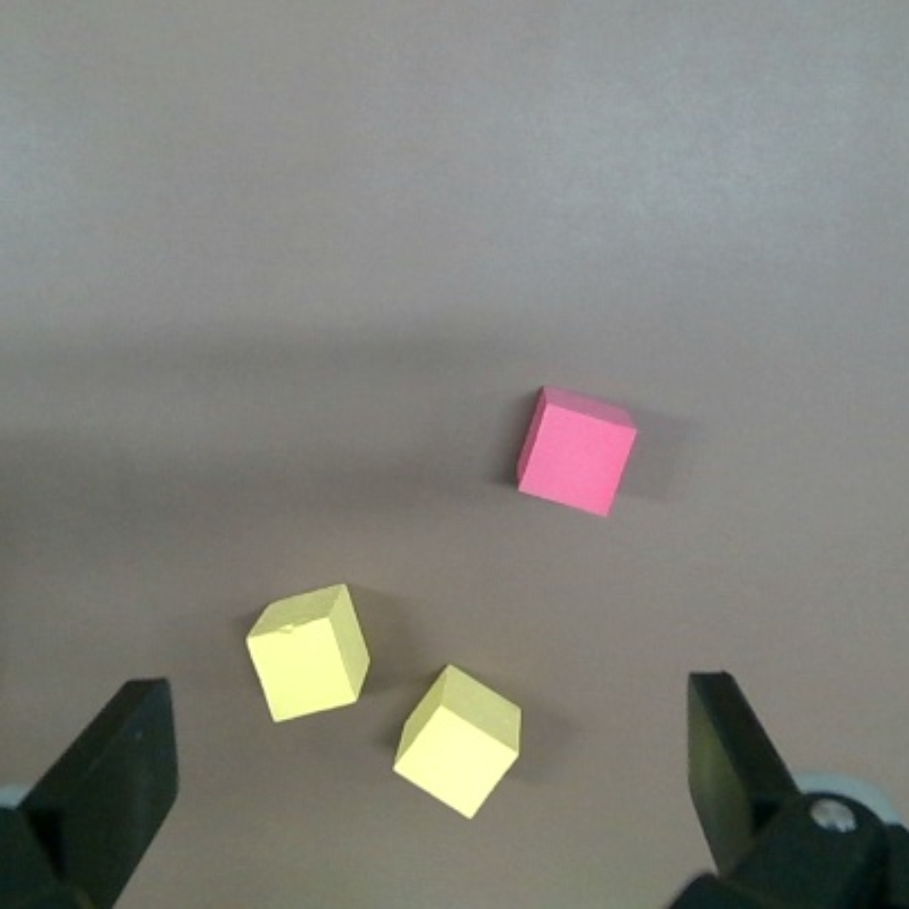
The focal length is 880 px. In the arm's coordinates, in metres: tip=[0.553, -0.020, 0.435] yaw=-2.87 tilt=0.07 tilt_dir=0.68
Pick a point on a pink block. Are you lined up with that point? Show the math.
Pink block: at (583, 436)
Going straight down, the gripper lands at: (507, 366)
Gap right in the image ≈ 0.047 m
Gap up in the image ≈ -0.036 m
Image right, in the arm's axes = (cos(yaw), sin(yaw)) = (cos(-2.87), sin(-2.87)) = (-0.963, -0.268)
Image up, in the arm's axes = (-sin(yaw), cos(yaw)) = (0.268, -0.963)
Move = gap right × image right + gap up × image up = 0.047 × (-0.963, -0.268) + (-0.036) × (0.268, -0.963) = (-0.055, 0.022) m
Goal = tip + move = (0.553, -0.020) + (-0.055, 0.022) = (0.498, 0.002) m
Length of the move = √((-0.055)² + 0.022²) = 0.059 m
Lined up (within 0.02 m)? 0.059 ≥ 0.02, so no
